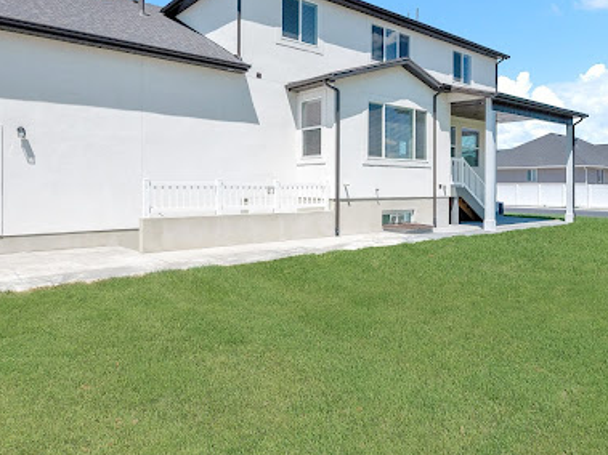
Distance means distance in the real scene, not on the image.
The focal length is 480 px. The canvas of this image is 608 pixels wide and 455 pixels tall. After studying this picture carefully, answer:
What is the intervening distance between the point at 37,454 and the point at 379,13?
15001 millimetres

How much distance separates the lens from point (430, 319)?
6022 millimetres

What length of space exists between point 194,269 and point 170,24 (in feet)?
29.6

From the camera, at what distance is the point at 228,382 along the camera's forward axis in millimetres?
4422

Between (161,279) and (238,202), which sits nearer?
(161,279)

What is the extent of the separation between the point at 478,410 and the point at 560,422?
583mm

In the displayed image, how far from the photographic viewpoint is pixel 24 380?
4.52 meters

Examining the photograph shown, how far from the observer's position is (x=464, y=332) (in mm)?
5524

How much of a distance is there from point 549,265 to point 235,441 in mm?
7431

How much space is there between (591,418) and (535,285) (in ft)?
14.0

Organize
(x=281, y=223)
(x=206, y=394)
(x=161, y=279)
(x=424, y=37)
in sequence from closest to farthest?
(x=206, y=394) < (x=161, y=279) < (x=281, y=223) < (x=424, y=37)

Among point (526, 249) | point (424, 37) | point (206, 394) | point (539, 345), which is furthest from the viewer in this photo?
point (424, 37)

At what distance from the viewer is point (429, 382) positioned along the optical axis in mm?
4294

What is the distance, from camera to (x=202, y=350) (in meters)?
5.16

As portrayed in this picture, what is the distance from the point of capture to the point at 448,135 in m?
15.0

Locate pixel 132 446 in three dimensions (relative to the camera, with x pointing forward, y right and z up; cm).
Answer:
(351, -110, -141)

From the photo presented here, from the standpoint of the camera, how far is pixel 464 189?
16090 millimetres

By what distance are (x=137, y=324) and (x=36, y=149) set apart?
645 cm

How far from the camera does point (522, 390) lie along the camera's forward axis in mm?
4052

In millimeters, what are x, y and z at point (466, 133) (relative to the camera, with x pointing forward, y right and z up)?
(18192, 6441, 3731)

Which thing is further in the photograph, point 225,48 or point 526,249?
point 225,48

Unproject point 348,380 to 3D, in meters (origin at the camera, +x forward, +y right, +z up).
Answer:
(4.37, 0.42, -1.31)

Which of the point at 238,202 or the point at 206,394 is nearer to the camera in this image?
the point at 206,394
